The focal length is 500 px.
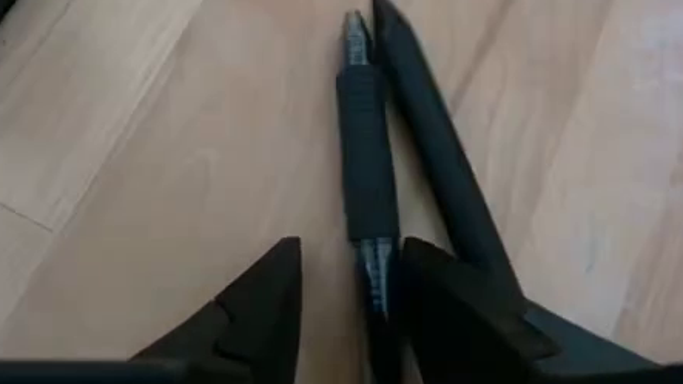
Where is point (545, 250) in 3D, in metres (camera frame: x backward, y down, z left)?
(-0.079, 0.009, -0.031)

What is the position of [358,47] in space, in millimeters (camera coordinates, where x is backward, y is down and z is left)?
(-79, -23, -3)

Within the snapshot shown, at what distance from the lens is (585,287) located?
79 mm

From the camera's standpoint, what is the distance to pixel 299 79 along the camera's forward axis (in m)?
0.078

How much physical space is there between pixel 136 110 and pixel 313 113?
28 millimetres

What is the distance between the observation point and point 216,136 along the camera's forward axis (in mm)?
76

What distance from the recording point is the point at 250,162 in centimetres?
7.6

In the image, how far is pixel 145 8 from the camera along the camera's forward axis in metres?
0.077

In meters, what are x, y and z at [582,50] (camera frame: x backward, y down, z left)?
(-0.083, -0.023, -0.039)

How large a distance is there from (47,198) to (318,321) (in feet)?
0.149

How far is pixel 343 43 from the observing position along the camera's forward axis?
3.14 inches

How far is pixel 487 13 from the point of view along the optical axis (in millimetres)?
82

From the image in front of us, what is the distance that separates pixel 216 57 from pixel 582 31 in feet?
0.195

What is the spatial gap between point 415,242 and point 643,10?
0.055m

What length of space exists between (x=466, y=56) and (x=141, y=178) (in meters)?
0.055

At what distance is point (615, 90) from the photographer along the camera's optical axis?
0.082 meters

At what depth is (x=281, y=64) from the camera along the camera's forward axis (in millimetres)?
78

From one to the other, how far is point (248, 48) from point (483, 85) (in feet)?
0.124
